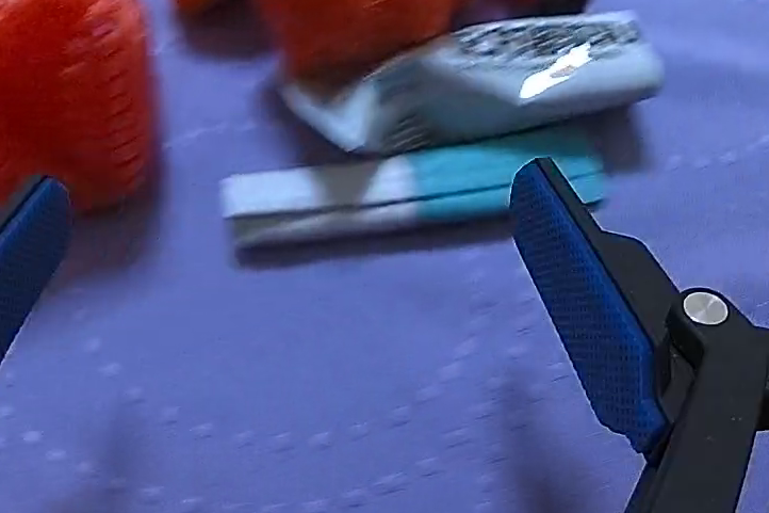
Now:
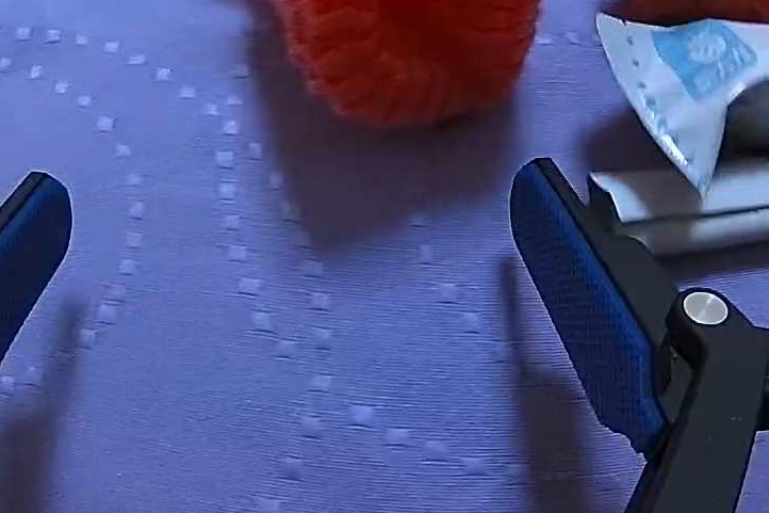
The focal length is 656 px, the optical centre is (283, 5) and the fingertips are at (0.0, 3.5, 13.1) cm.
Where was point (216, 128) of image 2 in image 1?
out of view
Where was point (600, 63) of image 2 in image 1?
[246, 144]
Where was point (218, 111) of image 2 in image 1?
out of view
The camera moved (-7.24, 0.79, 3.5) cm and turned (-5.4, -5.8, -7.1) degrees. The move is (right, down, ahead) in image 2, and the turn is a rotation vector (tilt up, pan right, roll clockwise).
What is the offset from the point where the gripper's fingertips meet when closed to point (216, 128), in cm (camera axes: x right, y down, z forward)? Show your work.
In image 1: out of view, so can't triangulate
Depth ≈ 14.5 cm
Right of the camera = (x - centre x) · depth / focal length = (216 - 283) · 14.5 / 656 = -1.5 cm
Down from the camera = (y - centre y) · depth / focal length = (128 - 5) · 14.5 / 656 = 2.7 cm
Offset = (right, down, depth) - fingertips = (-1.5, 2.7, 14.5) - (0.0, 3.5, 13.1) = (-1.5, -0.8, 1.4) cm
Between the fingers? no
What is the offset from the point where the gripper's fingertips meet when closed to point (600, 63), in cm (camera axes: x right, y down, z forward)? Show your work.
In image 1: (246, 144)
Lens distortion: too large to triangulate
Depth ≈ 14.4 cm
Right of the camera ≈ 7.6 cm
Down from the camera ≈ 1.4 cm
Offset = (right, down, depth) - fingertips = (7.6, 1.4, 14.4) - (0.0, 3.5, 13.1) = (7.6, -2.1, 1.3) cm
Between the fingers? no
